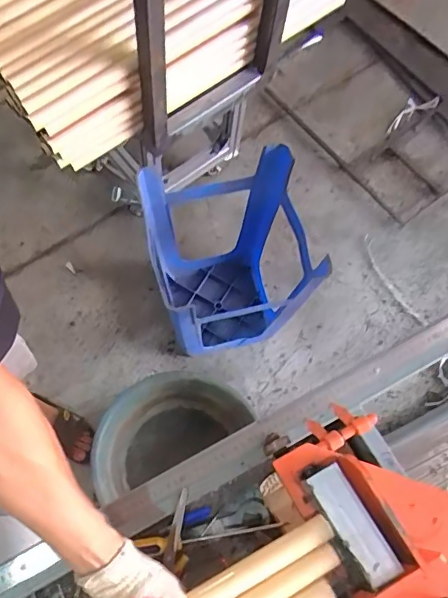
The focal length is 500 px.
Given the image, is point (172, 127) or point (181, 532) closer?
point (181, 532)

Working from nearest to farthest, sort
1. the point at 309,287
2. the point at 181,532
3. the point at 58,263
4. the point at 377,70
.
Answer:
1. the point at 181,532
2. the point at 309,287
3. the point at 58,263
4. the point at 377,70

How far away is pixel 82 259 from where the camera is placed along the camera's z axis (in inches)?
57.33

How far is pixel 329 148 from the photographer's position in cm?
168.6

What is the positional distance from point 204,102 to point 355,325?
2.364 ft

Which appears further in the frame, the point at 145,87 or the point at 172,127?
the point at 172,127

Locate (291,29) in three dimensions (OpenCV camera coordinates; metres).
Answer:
(0.203, -0.838, 1.720)

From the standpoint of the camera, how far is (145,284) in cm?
141.1

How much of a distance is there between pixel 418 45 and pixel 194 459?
1.841 m

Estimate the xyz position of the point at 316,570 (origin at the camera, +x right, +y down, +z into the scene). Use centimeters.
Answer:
(9.8, 29.1, 50.9)

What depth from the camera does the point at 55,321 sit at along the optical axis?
4.469ft

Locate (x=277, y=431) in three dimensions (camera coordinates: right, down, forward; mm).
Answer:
(70, 175, 643)

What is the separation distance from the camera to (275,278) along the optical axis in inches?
56.96

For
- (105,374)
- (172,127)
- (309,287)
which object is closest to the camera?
(309,287)

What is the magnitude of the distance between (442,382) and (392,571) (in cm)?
101.0

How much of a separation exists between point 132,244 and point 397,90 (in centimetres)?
129.1

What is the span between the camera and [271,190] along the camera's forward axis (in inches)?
45.37

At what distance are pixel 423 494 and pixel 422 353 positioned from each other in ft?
0.685

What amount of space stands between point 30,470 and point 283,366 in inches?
40.72

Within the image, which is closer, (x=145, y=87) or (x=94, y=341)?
(x=145, y=87)

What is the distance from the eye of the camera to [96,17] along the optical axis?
1.010m

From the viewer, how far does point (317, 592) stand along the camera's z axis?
0.502m

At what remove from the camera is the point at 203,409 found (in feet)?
4.083
